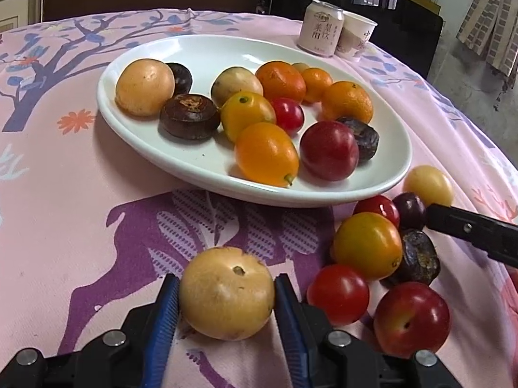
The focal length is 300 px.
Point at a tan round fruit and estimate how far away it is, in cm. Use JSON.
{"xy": [227, 292], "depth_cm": 10.4}
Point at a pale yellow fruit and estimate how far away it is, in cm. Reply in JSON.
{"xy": [428, 183], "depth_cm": 18.0}
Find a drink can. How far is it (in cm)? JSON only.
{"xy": [317, 27], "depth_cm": 39.1}
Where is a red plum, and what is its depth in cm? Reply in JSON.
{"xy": [411, 319], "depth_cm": 10.8}
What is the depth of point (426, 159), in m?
0.26
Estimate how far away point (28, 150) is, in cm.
18.4
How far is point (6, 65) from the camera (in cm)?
28.2
